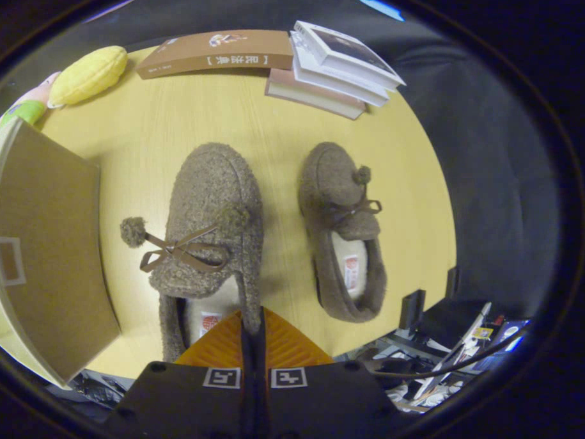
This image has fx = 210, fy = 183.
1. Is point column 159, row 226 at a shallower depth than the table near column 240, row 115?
yes
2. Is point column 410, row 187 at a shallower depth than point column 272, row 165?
no
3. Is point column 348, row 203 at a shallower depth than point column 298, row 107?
yes
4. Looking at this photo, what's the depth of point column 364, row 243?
0.227 m
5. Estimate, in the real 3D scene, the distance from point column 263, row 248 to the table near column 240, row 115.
0.217 m
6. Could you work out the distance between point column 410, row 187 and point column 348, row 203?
0.235 m
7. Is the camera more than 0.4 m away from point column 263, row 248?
no
